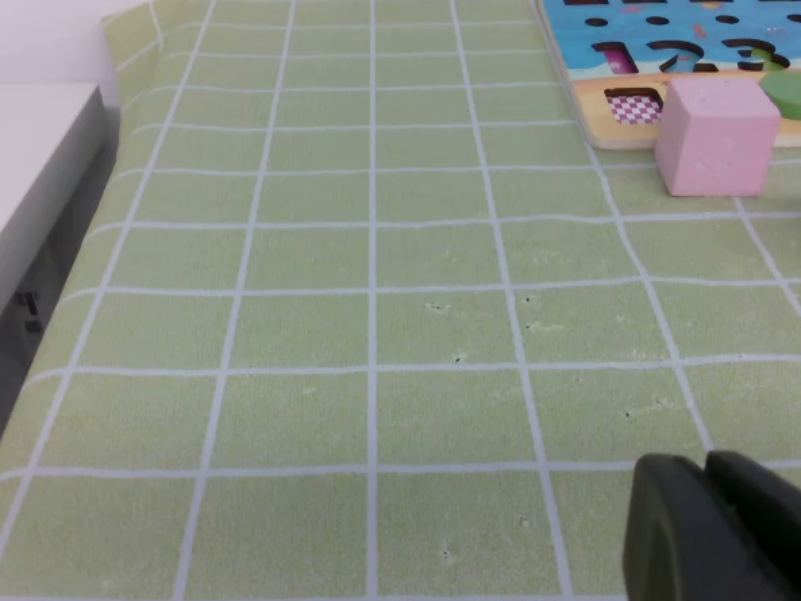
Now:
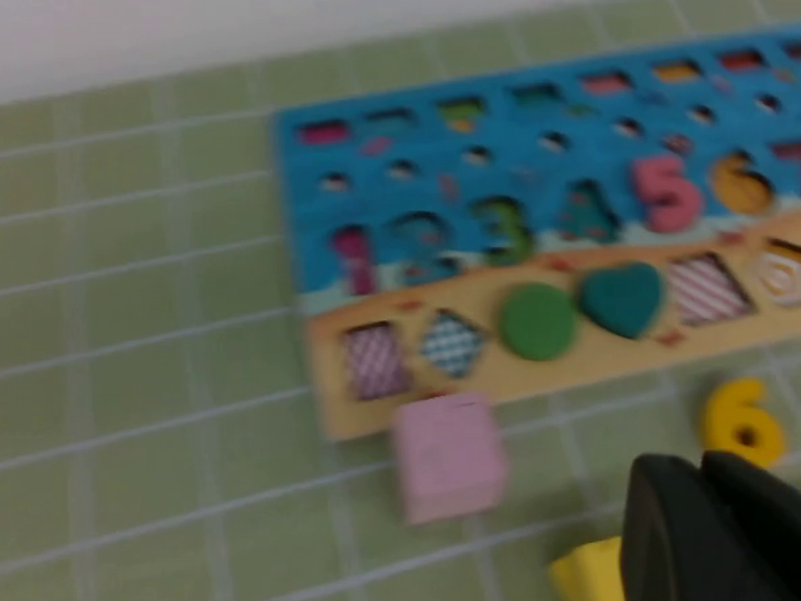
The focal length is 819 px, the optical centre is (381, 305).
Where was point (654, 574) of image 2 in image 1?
on the gripper
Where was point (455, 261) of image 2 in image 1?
[712, 65]
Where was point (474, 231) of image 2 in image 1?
[727, 52]
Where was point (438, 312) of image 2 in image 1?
hidden
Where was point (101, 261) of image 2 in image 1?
[394, 50]
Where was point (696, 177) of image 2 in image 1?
out of view
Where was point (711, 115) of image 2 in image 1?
out of view
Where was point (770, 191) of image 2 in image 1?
out of view
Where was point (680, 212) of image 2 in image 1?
out of view
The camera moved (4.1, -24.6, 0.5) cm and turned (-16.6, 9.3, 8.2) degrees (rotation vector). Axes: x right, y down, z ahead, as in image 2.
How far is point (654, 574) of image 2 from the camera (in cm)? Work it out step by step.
In image 1: it moves with the camera, so can't triangulate
Depth ≈ 10.1 cm
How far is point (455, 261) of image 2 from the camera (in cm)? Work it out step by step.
In image 1: (712, 65)
Lens distortion: small
Corrected for the turn = (712, 65) rotated by (16.6, -9.3, -8.2) degrees = (543, -246)
Parallax in y = -246 - 261 = -507 px
Pixels from centre = -246 - 305 = -551 px
Depth = (focal length × move down - pixels from centre × move ahead) / parallax = (819 × (-24.6) - (-551) × 0.5) / (-507) = (-20147.4 - (-275.5)) / (-507) = -19871.9 / (-507) = 39.2 cm
